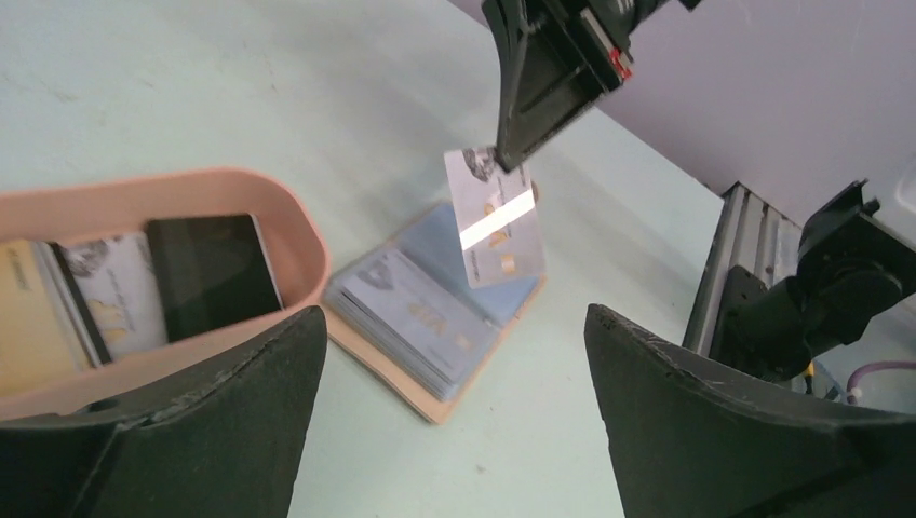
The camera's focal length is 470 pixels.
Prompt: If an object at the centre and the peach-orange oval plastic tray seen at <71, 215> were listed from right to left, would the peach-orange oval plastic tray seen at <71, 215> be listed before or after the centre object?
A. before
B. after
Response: B. after

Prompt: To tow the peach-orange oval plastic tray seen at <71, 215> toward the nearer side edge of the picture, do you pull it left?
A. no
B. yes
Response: B. yes

